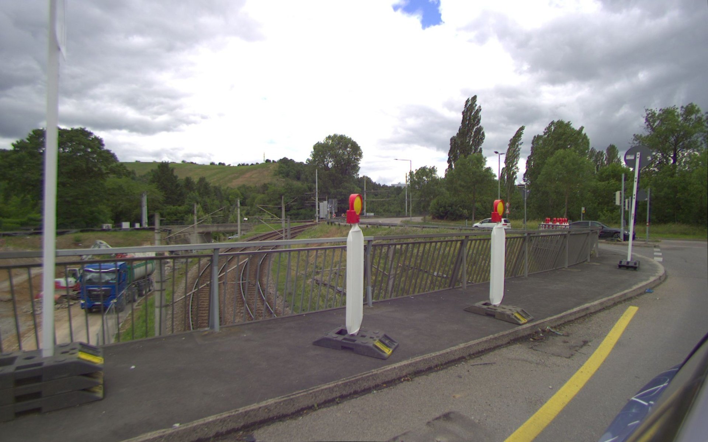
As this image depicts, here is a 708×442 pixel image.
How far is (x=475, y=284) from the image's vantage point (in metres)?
19.1

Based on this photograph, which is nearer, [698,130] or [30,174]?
[698,130]

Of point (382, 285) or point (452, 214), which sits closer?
point (382, 285)

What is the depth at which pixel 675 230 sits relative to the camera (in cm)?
4138

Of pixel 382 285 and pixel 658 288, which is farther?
pixel 382 285

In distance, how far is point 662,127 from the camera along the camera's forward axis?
44405 millimetres

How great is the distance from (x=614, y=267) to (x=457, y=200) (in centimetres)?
5743

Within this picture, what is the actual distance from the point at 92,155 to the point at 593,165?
79074 millimetres

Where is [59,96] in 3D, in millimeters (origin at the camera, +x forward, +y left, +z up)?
(2616, 2073, 828)

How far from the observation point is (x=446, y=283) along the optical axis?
20.5m

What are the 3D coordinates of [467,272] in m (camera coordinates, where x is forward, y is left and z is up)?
(6.50, -2.10, -0.95)

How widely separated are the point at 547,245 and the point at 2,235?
71311mm

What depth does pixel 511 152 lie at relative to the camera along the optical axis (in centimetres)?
6677

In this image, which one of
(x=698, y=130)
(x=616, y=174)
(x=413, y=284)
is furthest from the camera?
(x=616, y=174)

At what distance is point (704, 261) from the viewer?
41.5ft

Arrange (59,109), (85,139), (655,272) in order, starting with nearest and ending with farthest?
(59,109) → (655,272) → (85,139)

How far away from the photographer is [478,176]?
48083 millimetres

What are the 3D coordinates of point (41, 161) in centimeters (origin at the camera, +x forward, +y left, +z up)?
(6572, 5518, 954)

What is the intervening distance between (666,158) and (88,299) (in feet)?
212

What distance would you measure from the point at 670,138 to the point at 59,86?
60.7 meters

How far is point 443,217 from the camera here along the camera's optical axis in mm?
68902

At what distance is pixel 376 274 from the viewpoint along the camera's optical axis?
25173 mm

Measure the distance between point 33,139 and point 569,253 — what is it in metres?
86.5
